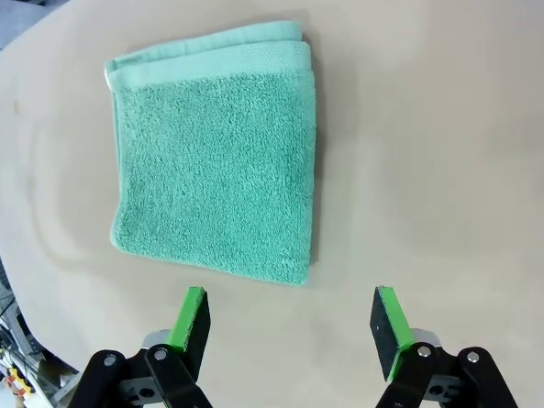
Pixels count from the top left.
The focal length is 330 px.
Measured in 3D, the distance from the spot at (518, 170) to the spot at (366, 58) is 12.2 centimetres.
From where the picture was taken, the spot at (168, 9) is about 23.0 centimetres away.
The spot at (373, 38) appears at a camera distance of 18.4 centimetres.
Seen from the camera, the spot at (385, 404) lies at a depth of 7.2 centimetres.
From the viewpoint of this photo, the spot at (436, 38) is 16.8 centimetres away.
Taking the spot at (518, 170) as the reference, the spot at (170, 213) is farther away by 9.5 centimetres.
Looking through the camera, the spot at (366, 58) is about 18.9 centimetres away.
